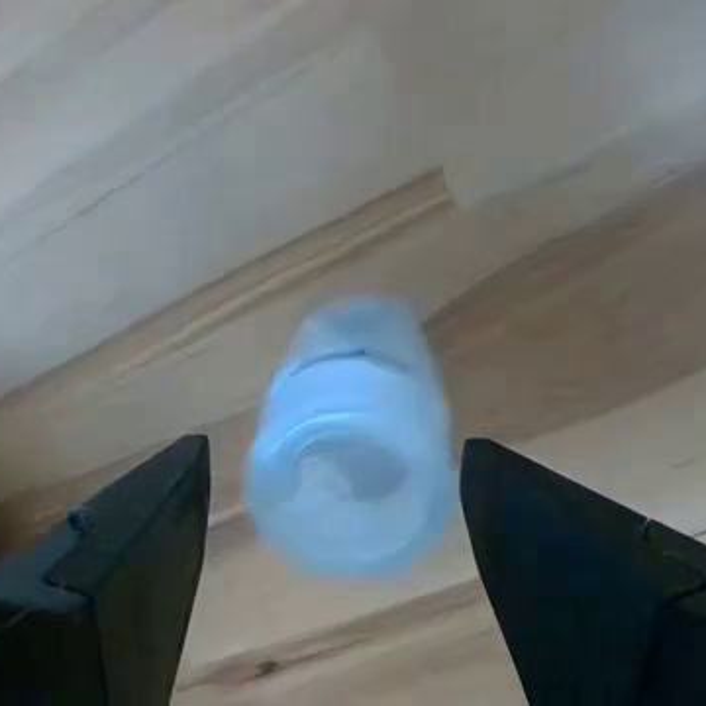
Question: Estimate the vertical offset, in the gripper's own frame, from the end-effector axis to the white medicine bottle near (346, 442).
Answer: 1 centimeter up.

Question: How far back from the lens is the white medicine bottle near (346, 442)?
Answer: 10 centimeters.

